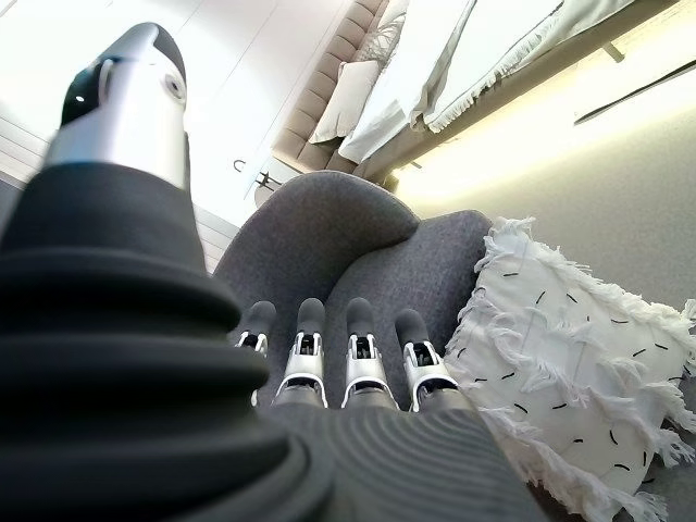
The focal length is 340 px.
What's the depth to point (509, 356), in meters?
0.547 meters.
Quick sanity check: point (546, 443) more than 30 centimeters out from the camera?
Yes.
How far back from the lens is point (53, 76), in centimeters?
212.9 centimeters.
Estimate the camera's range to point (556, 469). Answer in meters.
0.516 meters.
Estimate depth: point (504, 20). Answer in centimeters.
113.6 centimeters.
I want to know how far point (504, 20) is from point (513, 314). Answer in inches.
41.8 inches.
